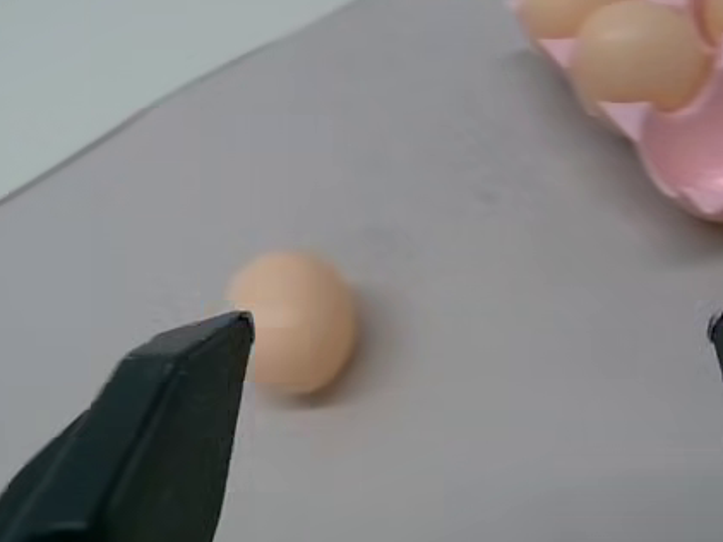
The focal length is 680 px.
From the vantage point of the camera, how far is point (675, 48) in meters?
0.205

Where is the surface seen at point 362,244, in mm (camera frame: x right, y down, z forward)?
(1, -9, 243)

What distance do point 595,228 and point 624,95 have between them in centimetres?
4.3

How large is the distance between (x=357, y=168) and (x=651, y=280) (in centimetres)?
12.2

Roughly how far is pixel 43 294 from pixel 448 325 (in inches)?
6.62

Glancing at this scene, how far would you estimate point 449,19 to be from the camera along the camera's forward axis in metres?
0.317

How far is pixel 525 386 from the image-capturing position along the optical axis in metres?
0.189

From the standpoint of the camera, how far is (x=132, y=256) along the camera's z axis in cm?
27.6

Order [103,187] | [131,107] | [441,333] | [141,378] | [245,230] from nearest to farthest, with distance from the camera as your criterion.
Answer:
[141,378] → [441,333] → [245,230] → [103,187] → [131,107]

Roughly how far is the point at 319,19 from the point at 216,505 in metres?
0.309

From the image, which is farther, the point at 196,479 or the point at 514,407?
the point at 514,407

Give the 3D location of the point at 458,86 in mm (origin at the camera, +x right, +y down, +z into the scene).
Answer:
(41, -77, 283)

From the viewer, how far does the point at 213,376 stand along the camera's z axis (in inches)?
3.33

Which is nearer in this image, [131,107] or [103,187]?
[103,187]

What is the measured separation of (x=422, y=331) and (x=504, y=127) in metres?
0.095

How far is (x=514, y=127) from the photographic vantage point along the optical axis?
0.257 m

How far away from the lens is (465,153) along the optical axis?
256mm

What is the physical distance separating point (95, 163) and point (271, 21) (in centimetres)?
11.8

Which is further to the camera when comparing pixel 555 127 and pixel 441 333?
pixel 555 127

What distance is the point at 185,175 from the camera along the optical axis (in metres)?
0.300

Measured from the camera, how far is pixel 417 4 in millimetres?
334

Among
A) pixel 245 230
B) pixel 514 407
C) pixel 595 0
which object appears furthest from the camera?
pixel 245 230

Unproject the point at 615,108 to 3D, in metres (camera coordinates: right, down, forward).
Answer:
(0.079, -0.051, 0.206)
